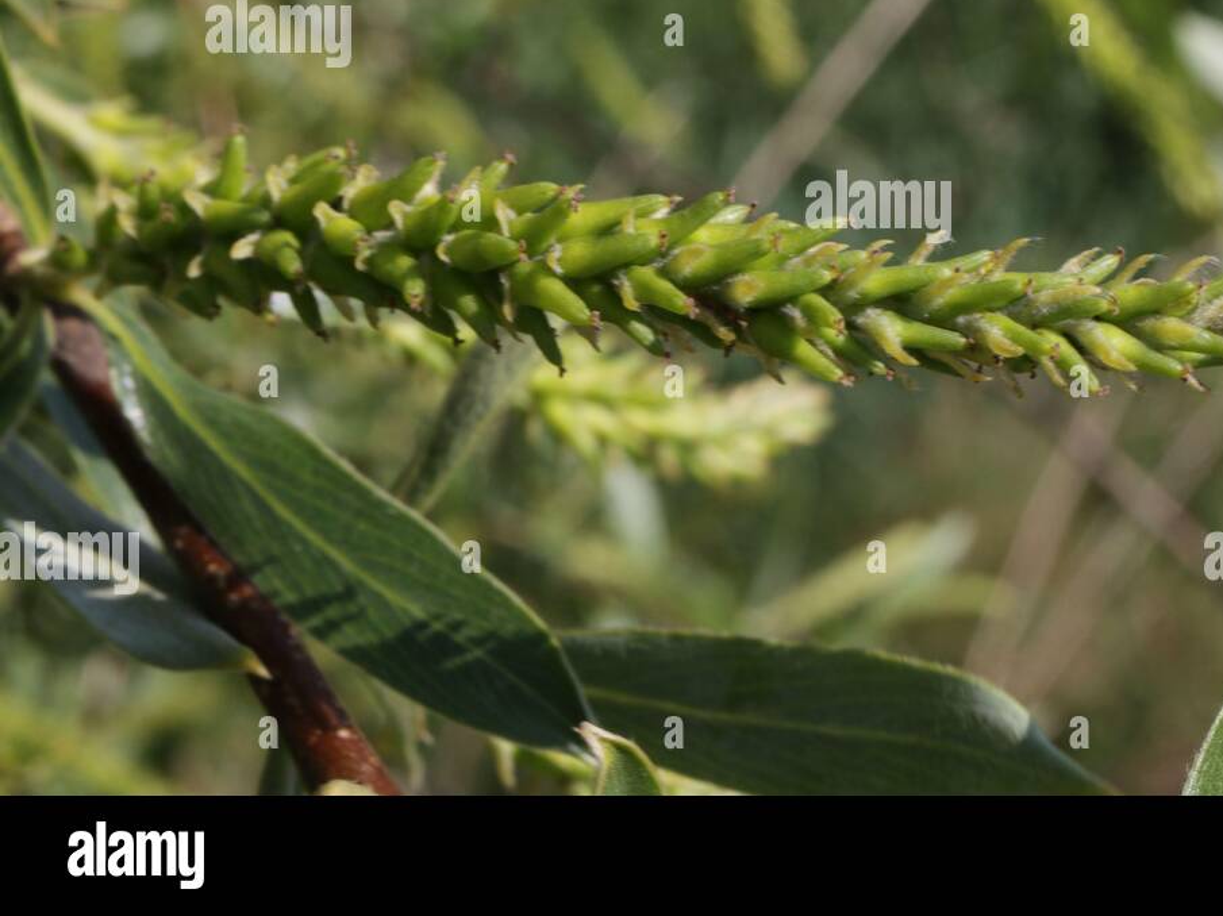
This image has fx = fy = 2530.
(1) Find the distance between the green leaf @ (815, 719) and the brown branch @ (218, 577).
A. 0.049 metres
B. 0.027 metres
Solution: B. 0.027 metres
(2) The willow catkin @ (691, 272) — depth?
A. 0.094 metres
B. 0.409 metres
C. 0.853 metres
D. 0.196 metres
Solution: A. 0.094 metres
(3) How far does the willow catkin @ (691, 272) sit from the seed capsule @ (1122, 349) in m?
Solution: 0.016 metres
